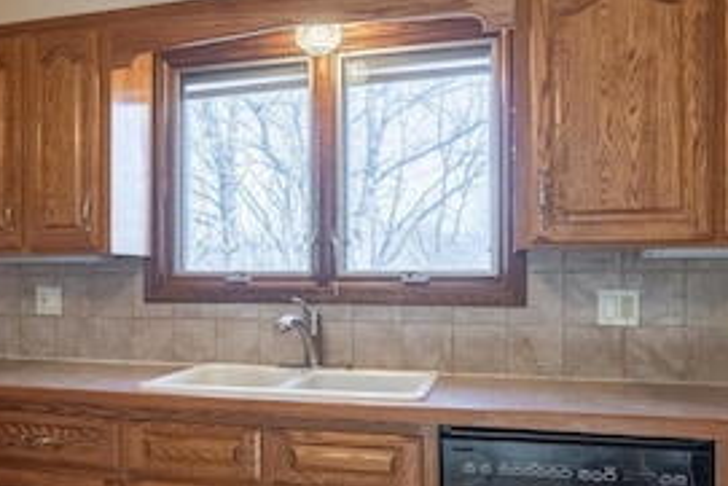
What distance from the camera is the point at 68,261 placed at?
2845 millimetres

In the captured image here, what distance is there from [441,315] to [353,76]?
2.90ft

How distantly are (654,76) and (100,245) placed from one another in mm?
1760

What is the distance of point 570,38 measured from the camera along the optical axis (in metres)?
2.26

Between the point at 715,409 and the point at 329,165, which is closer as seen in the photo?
the point at 715,409

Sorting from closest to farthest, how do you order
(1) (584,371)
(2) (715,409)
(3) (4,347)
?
1. (2) (715,409)
2. (1) (584,371)
3. (3) (4,347)

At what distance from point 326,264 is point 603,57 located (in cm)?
106

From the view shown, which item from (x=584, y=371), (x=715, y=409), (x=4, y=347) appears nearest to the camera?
(x=715, y=409)

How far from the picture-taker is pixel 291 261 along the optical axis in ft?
8.94

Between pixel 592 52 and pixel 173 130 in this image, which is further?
pixel 173 130

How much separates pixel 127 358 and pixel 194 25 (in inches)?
48.2

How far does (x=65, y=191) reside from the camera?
8.44 feet

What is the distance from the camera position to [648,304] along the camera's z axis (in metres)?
2.43

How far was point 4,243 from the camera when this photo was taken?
262 cm

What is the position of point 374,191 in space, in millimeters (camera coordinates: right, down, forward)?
(21, -171, 2689)

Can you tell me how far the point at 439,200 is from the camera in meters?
2.64

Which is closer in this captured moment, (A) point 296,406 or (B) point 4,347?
(A) point 296,406

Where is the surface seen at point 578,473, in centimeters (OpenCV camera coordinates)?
(50, 56, 190)

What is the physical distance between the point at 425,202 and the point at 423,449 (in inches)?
37.4

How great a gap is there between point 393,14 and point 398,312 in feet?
3.10

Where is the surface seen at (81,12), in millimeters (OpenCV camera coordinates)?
(-1006, -814, 2639)

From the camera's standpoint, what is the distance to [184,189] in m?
2.85

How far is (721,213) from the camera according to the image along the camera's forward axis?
2159 mm
